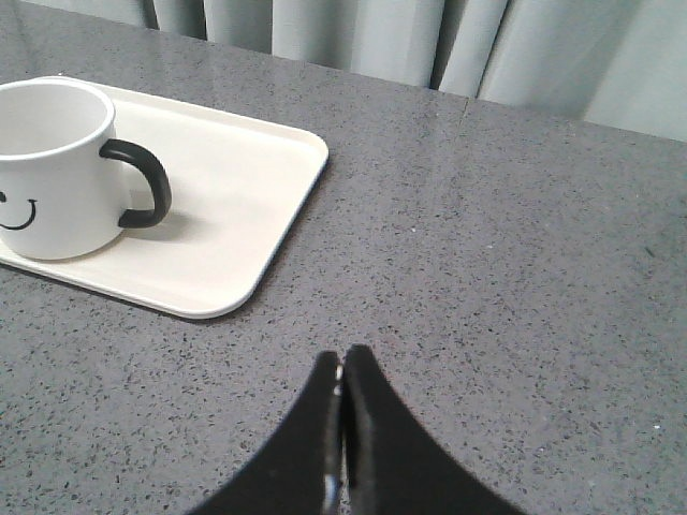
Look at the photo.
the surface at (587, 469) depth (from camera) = 10.9 inches
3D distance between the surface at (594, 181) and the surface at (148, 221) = 14.6 inches
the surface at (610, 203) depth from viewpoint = 17.6 inches
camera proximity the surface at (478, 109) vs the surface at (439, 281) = The surface at (439, 281)
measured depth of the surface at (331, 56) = 24.0 inches
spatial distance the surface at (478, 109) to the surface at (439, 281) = 9.9 inches
